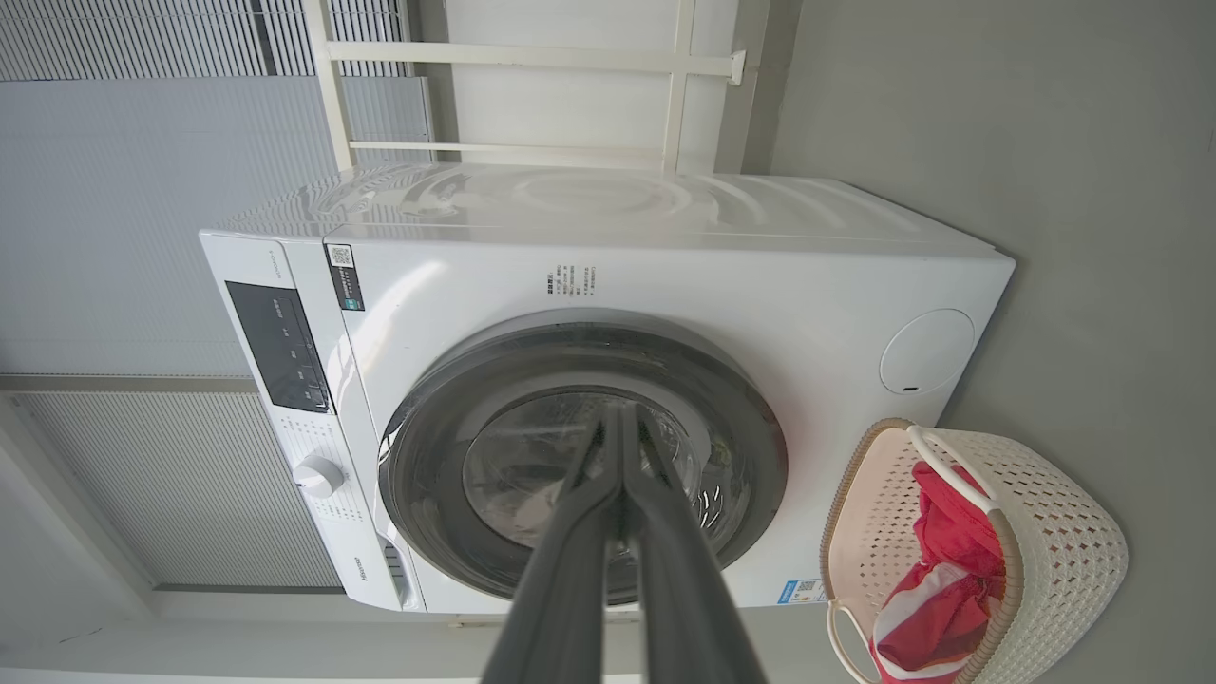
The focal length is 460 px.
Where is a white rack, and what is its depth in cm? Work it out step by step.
Pixel: (673, 63)
Opposite edges: (321, 88), (685, 88)
Size in pixels = 685 − 321 = 364 px
Physical size ≈ 74.1 cm
Distance from the camera = focal length × physical size ÷ size in pixels = 460 × 74.1 ÷ 364 = 93.6 cm
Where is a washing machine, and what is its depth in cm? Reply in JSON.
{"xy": [466, 300], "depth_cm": 42.7}
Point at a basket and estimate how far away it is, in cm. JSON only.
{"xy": [1057, 533], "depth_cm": 32.7}
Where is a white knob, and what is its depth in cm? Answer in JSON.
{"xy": [318, 478], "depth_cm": 54.4}
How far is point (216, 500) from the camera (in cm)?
146.4
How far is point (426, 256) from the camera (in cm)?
40.8
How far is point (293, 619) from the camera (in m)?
1.62
